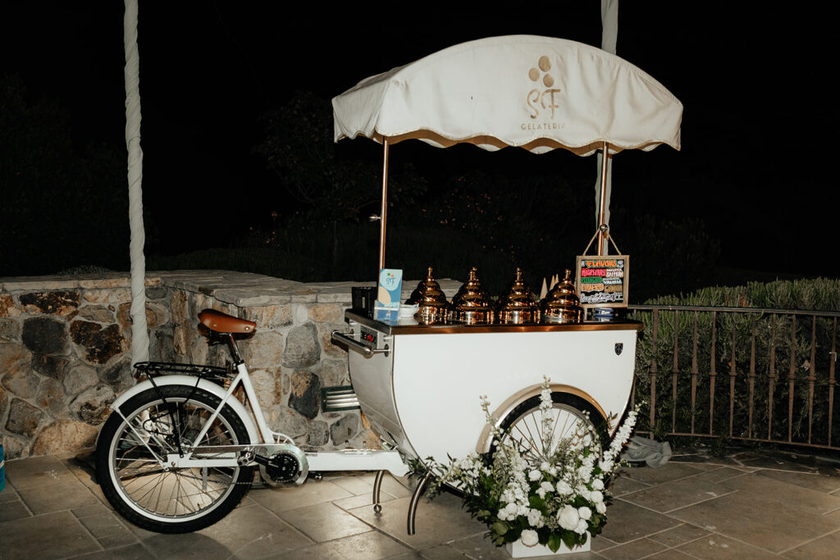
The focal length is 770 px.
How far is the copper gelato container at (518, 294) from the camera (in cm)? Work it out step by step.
Endpoints: (518, 267), (518, 324)
Real size: about 30.5 cm
Apparent size = 324 - 267 = 57 px
Depth = focal length * real size / apparent size = 770 * 30.5 / 57 = 412.0 cm
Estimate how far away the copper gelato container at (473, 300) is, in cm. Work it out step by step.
Endpoints: (473, 267), (473, 325)
Real size: about 30.2 cm
Apparent size = 325 - 267 = 58 px
Depth = focal length * real size / apparent size = 770 * 30.2 / 58 = 400.9 cm
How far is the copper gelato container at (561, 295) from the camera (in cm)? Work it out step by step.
Endpoints: (566, 269), (566, 323)
Real size: about 29.7 cm
Apparent size = 323 - 269 = 54 px
Depth = focal length * real size / apparent size = 770 * 29.7 / 54 = 423.5 cm
